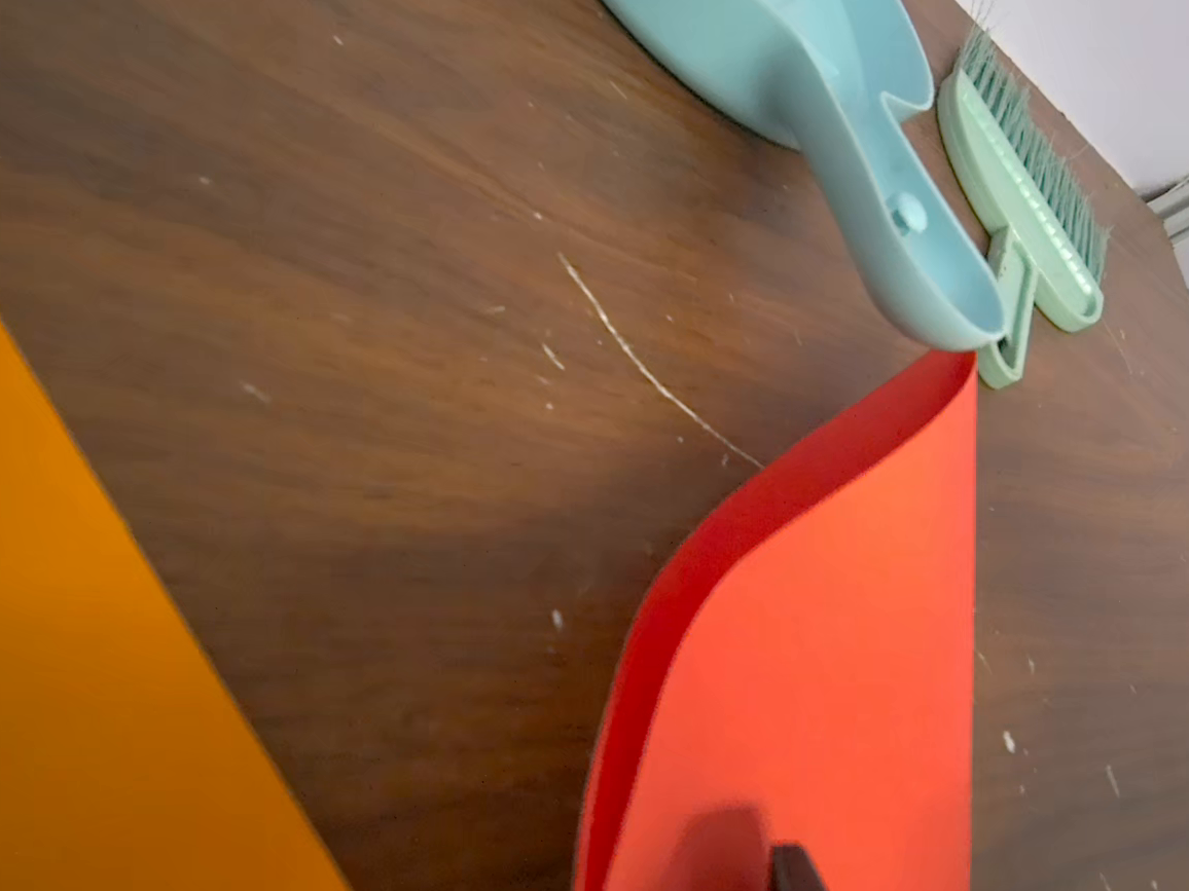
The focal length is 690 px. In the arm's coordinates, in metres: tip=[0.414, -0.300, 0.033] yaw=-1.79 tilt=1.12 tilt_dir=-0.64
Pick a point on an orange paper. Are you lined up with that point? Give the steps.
Orange paper: at (729, 773)
Spot straight below the gripper: (695, 857)
Offset right in the picture ≈ -0.003 m
Offset up in the picture ≈ 0.010 m
Picture right, in the arm's axes = (cos(yaw), sin(yaw)) = (cos(-1.79), sin(-1.79)) = (-0.217, -0.976)
Picture up, in the arm's axes = (-sin(yaw), cos(yaw)) = (0.976, -0.217)
Move = offset right × picture right + offset up × picture up = -0.003 × (-0.217, -0.976) + 0.010 × (0.976, -0.217) = (0.010, 0.001) m
Target = tip + move = (0.414, -0.300) + (0.010, 0.001) = (0.424, -0.299) m
Length of the move = √(0.010² + 0.001²) = 0.010 m
Lined up (within 0.02 m)? 0.010 < 0.02, so yes
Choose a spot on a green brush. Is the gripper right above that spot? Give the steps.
Green brush: at (1024, 194)
Spot straight below the gripper: (695, 857)
Offset right in the picture ≈ 0.171 m
Offset up in the picture ≈ 0.234 m
Picture right, in the arm's axes = (cos(yaw), sin(yaw)) = (cos(-1.79), sin(-1.79)) = (-0.217, -0.976)
Picture up, in the arm's axes = (-sin(yaw), cos(yaw)) = (0.976, -0.217)
Move = offset right × picture right + offset up × picture up = 0.171 × (-0.217, -0.976) + 0.234 × (0.976, -0.217) = (0.191, -0.218) m
Target = tip + move = (0.414, -0.300) + (0.191, -0.218) = (0.605, -0.518) m
Length of the move = √(0.191² + (-0.218)²) = 0.290 m
Lined up (within 0.02 m)? 0.290 ≥ 0.02, so no
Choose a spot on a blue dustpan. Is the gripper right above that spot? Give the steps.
Blue dustpan: at (750, 44)
Spot straight below the gripper: (695, 857)
Offset right in the picture ≈ 0.000 m
Offset up in the picture ≈ 0.148 m
Picture right, in the arm's axes = (cos(yaw), sin(yaw)) = (cos(-1.79), sin(-1.79)) = (-0.217, -0.976)
Picture up, in the arm's axes = (-sin(yaw), cos(yaw)) = (0.976, -0.217)
Move = offset right × picture right + offset up × picture up = 0.000 × (-0.217, -0.976) + 0.148 × (0.976, -0.217) = (0.144, -0.032) m
Target = tip + move = (0.414, -0.300) + (0.144, -0.032) = (0.558, -0.332) m
Length of the move = √(0.144² + (-0.032)²) = 0.148 m
Lined up (within 0.02 m)? 0.148 ≥ 0.02, so no
